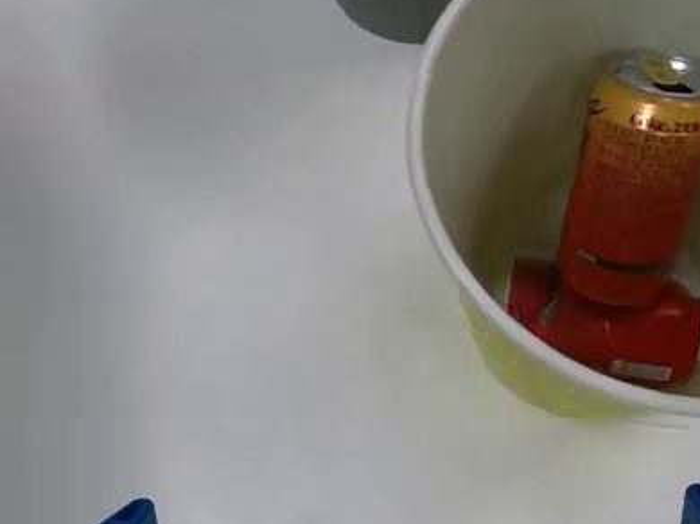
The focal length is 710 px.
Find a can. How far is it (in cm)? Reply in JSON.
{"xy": [647, 146], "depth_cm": 33.2}
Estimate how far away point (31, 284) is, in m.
0.502
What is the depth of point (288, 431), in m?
0.475
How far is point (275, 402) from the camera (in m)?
0.481
